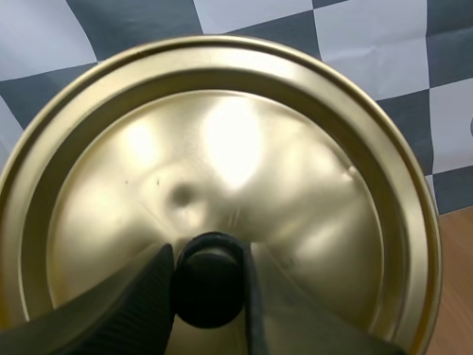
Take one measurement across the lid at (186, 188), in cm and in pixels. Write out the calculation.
Physical size ≈ 16.6 cm
Edges: (2, 174), (432, 208)
Apparent size = sqrt((432 - 2)^2 + (208 - 174)^2) = 431 px
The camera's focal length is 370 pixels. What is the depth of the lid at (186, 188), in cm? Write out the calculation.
Depth = focal length * physical size / apparent size = 370 * 16.6 / 431 = 14.3 cm
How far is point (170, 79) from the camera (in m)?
0.148
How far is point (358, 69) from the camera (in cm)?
55.0
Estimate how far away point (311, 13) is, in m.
0.510
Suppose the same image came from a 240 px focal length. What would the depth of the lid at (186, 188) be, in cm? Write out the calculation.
Depth = focal length * physical size / apparent size = 240 * 16.6 / 431 = 9.2 cm
